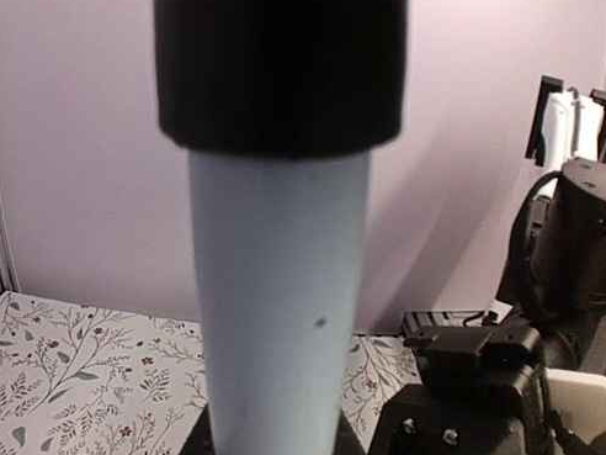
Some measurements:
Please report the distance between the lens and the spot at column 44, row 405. About 0.431 m
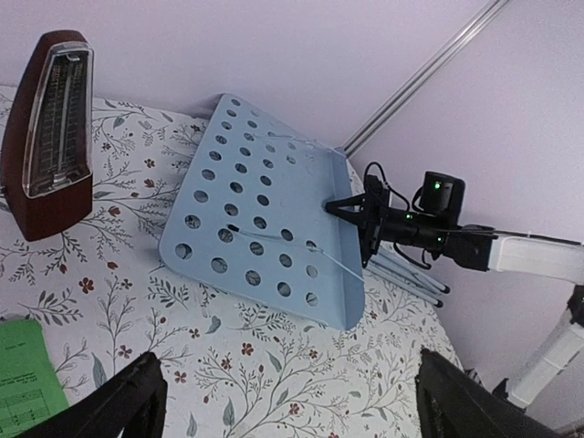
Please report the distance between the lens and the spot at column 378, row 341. About 0.499 m
